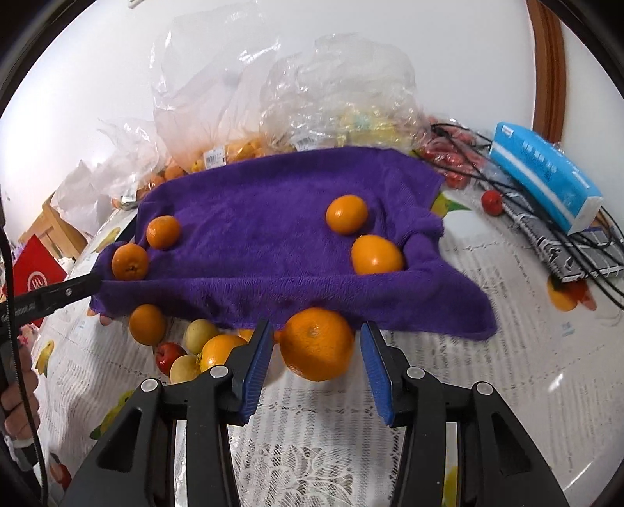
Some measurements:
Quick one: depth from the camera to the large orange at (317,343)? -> About 11.5 centimetres
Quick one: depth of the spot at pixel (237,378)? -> About 7.4 centimetres
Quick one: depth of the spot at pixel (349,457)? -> About 9.5 centimetres
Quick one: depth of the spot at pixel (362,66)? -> About 18.1 centimetres
